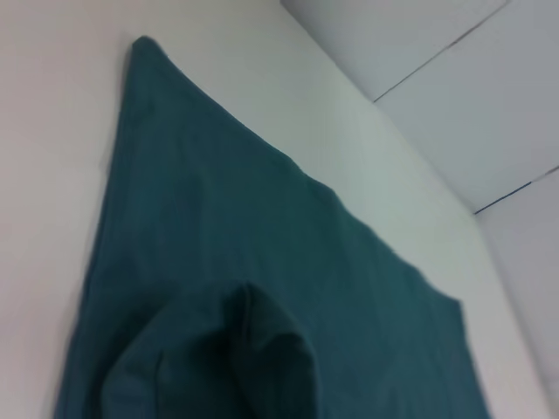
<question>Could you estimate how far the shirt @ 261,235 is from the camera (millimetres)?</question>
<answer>approximately 404 mm</answer>
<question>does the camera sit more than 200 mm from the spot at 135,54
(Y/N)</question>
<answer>Y</answer>
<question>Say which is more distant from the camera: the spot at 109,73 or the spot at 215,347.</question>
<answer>the spot at 109,73</answer>
